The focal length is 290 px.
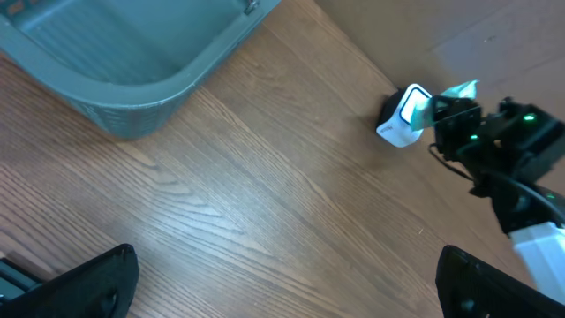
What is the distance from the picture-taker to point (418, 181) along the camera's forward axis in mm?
716

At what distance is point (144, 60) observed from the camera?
1.596ft

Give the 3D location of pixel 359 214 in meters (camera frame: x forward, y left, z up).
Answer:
(0.616, -0.162, -0.116)

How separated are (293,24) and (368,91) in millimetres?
239

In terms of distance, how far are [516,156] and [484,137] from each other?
66mm

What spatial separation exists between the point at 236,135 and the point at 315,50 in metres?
0.290

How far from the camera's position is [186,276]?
44.8cm

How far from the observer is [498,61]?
58.5cm

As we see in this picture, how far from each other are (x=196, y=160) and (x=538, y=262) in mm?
489

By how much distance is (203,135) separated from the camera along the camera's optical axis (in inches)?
19.88

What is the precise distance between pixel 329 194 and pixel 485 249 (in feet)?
1.700

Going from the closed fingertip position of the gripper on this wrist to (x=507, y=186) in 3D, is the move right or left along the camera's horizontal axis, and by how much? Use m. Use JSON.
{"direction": "right", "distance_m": 0.289}

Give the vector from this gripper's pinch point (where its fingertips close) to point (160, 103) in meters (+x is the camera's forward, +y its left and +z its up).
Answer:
(0.192, 0.124, 0.090)

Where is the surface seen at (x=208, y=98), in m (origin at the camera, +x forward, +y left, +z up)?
(0.524, 0.138, 0.112)

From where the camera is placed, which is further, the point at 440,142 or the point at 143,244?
the point at 440,142

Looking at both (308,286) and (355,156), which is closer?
(308,286)

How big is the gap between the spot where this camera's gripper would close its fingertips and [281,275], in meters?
0.452

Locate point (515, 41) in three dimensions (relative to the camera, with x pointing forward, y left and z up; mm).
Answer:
(543, -443, 228)

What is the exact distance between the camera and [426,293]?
0.651 meters

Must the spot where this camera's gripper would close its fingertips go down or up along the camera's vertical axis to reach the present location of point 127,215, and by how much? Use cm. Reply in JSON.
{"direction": "down", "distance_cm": 5.1}

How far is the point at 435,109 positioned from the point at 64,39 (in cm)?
62.7

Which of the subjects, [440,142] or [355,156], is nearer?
[440,142]

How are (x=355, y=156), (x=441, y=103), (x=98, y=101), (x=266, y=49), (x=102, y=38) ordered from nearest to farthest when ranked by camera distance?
(x=98, y=101)
(x=102, y=38)
(x=441, y=103)
(x=266, y=49)
(x=355, y=156)

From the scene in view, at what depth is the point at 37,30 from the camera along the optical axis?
42.8 centimetres

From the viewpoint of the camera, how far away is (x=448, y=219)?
73.4 centimetres

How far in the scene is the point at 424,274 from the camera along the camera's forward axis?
65.8 centimetres

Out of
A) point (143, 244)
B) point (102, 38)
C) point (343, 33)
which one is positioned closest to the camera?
point (143, 244)
